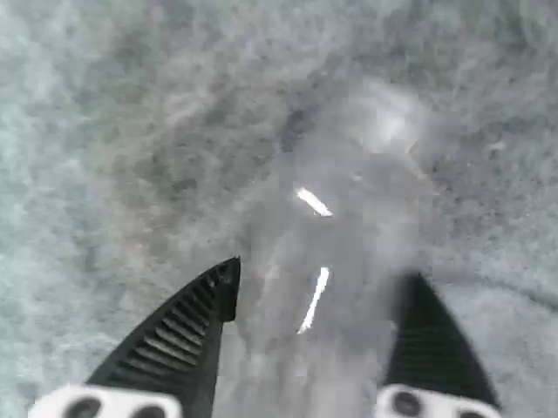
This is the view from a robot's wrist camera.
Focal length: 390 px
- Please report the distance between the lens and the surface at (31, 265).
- approx. 15.1 centimetres
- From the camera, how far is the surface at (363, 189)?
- approx. 13.9 centimetres
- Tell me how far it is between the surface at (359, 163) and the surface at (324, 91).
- approx. 2.8 centimetres
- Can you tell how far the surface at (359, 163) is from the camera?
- approx. 13.7 centimetres
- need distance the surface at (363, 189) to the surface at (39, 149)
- approx. 11.2 centimetres
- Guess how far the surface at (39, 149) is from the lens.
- approx. 13.5 centimetres
